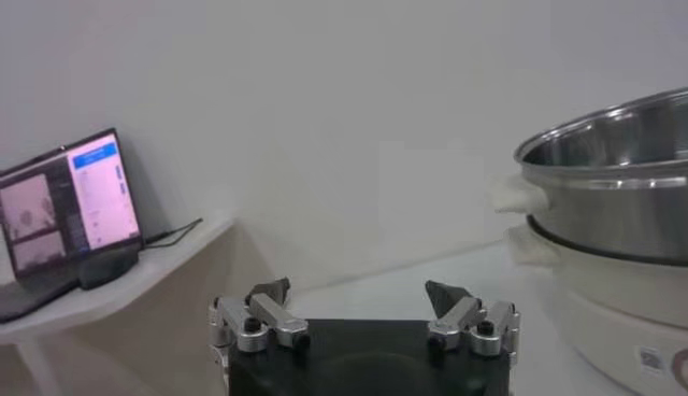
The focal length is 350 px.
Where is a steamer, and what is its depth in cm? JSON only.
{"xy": [614, 216], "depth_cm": 25.8}
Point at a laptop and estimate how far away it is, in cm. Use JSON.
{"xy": [68, 211], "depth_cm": 75.8}
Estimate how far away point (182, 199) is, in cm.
76.1
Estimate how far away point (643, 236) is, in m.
0.246
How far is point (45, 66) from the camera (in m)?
0.729
